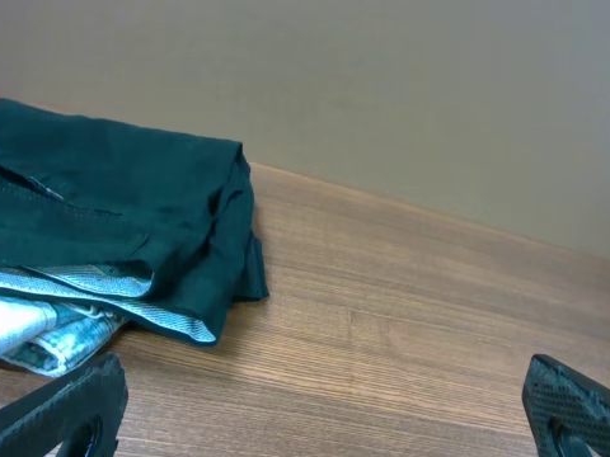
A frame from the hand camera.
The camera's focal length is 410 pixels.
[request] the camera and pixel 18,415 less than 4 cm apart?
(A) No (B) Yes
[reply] A
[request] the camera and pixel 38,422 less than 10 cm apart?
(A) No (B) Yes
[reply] B
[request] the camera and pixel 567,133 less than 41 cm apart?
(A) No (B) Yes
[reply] A
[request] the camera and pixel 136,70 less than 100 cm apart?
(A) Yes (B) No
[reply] A
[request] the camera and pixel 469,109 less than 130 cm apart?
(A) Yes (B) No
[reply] A
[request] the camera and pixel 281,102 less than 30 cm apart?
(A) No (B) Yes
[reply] A
